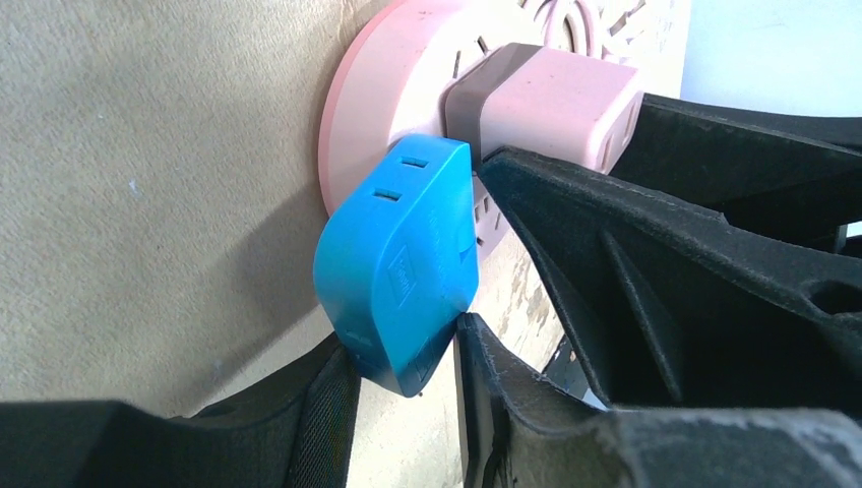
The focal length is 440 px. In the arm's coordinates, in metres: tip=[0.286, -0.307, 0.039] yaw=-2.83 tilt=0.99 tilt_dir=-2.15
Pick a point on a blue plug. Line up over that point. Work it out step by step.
Blue plug: at (396, 264)
Where the gripper would land: (351, 294)
Offset right in the image ≈ -0.036 m (measured in the arm's xy plane; from this camera angle, the point appears right of the landing spot)
Offset up in the image ≈ 0.036 m
Image right, in the arm's axes = (cos(yaw), sin(yaw)) = (cos(-2.83), sin(-2.83)) = (-0.952, -0.307)
Image up, in the arm's axes = (-sin(yaw), cos(yaw)) = (0.307, -0.952)
Move = offset right × image right + offset up × image up = -0.036 × (-0.952, -0.307) + 0.036 × (0.307, -0.952) = (0.045, -0.023) m
Target = tip + move = (0.286, -0.307) + (0.045, -0.023) = (0.331, -0.330) m
Length of the move = √(0.045² + (-0.023)²) = 0.051 m
Lined up before moving (within 0.02 m)? 0.051 ≥ 0.02, so no
